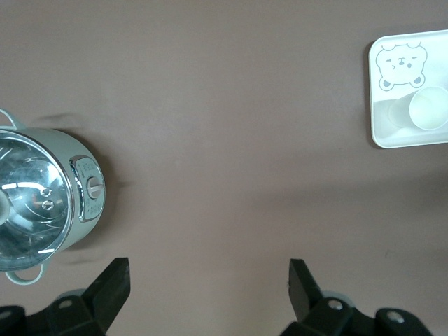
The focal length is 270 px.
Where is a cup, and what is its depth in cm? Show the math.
Location: (422, 108)
Edge pixels: (418, 91), (418, 127)
Size in the image = 127 - 91 = 36 px
Real size ≈ 6.5 cm
Depth = focal length × real size / size in the image = 270 × 6.5 / 36 = 48.8 cm
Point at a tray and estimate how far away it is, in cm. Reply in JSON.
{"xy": [418, 55], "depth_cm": 54.2}
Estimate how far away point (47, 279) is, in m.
0.604
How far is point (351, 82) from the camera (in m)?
0.551
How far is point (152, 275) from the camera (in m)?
0.601
